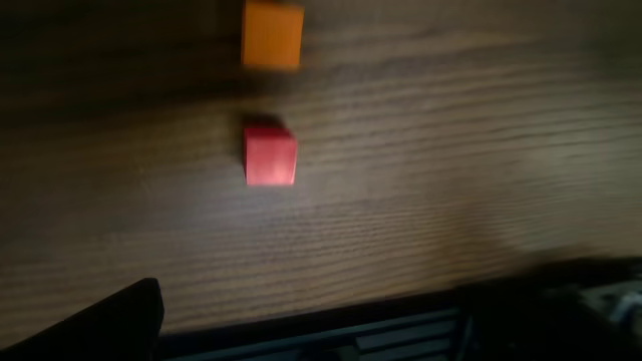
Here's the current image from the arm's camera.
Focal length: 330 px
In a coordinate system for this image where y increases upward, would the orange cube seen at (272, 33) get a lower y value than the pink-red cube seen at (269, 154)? No.
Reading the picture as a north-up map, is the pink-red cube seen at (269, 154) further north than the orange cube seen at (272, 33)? No.
